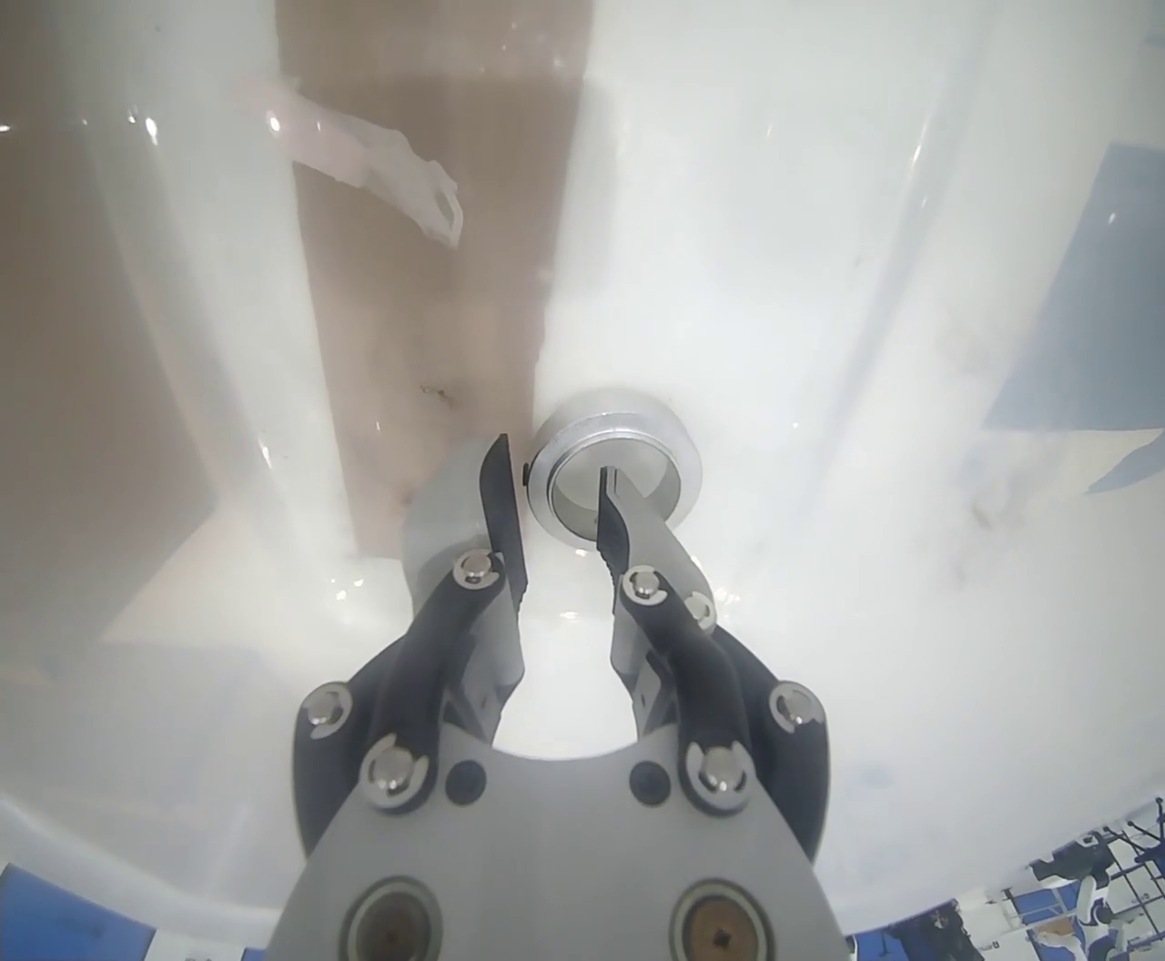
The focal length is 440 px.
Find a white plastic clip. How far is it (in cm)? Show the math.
Pixel: (382, 175)
Endpoints: (240, 87), (462, 211)
Apparent size = √((462 - 240)² + (211 - 87)²) = 254 px
Actual size ≈ 5.3 cm
Depth = focal length · actual size / apparent size = 440 · 5.3 / 254 = 9.2 cm
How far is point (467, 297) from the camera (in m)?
0.11
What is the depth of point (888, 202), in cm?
9.7
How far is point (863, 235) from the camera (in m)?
0.10
